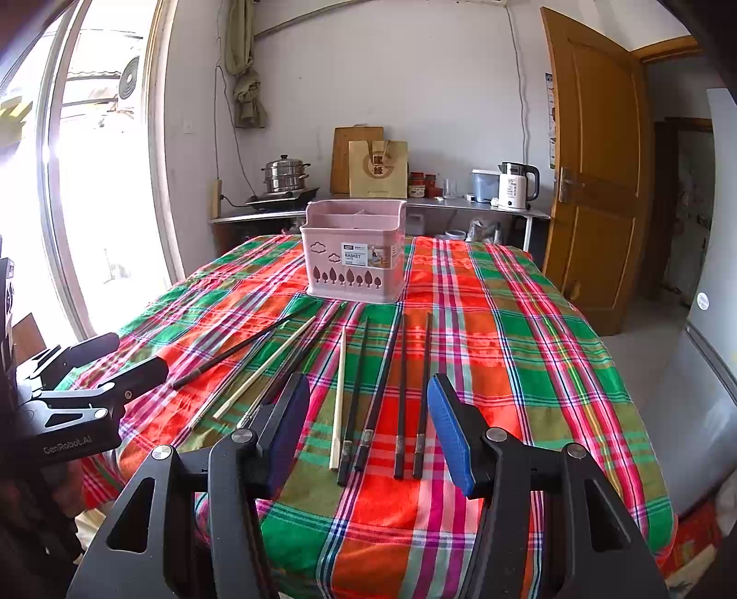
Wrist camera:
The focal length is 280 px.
which is deeper the spot at <239, 361> or the spot at <324, 82>
Answer: the spot at <324, 82>
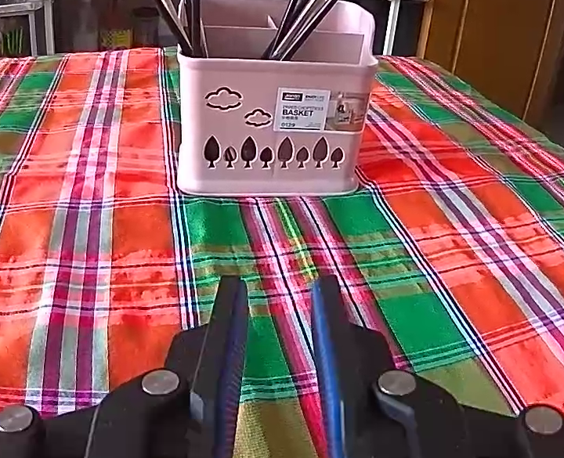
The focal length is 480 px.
which is deeper the spot at <480, 200> or the spot at <110, 317>
Answer: the spot at <480, 200>
